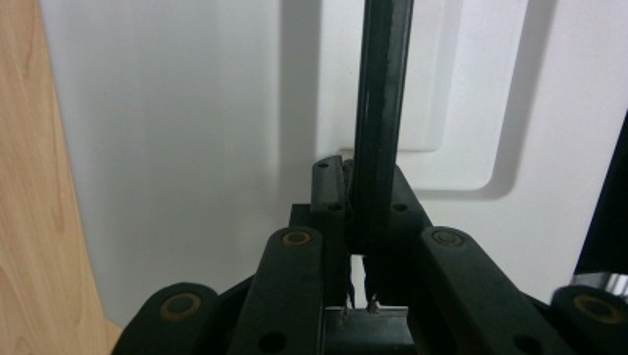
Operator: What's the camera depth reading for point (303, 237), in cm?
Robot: 7.6 cm
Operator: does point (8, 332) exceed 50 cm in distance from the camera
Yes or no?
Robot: no
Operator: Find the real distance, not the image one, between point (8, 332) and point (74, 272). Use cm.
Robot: 9.3 cm
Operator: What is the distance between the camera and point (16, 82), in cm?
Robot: 23.5 cm
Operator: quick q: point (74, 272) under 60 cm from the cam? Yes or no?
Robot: yes
